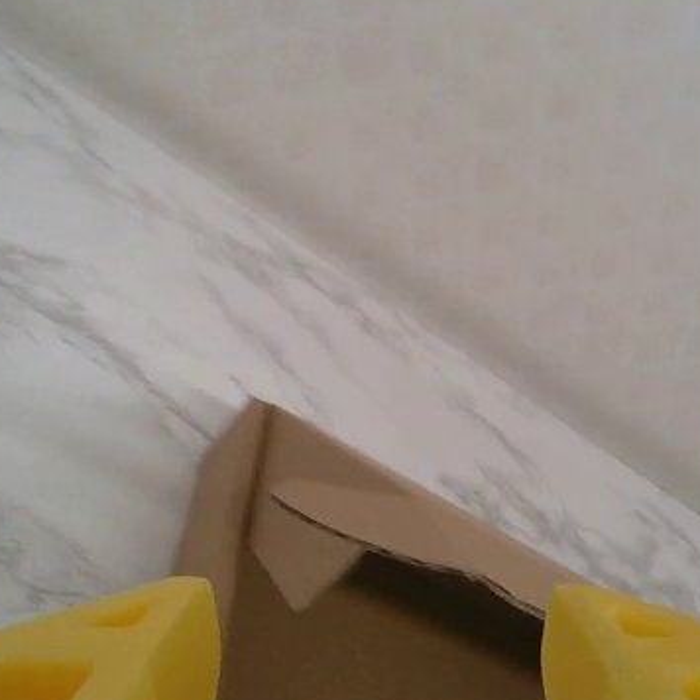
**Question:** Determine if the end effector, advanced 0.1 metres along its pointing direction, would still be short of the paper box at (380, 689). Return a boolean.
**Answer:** True

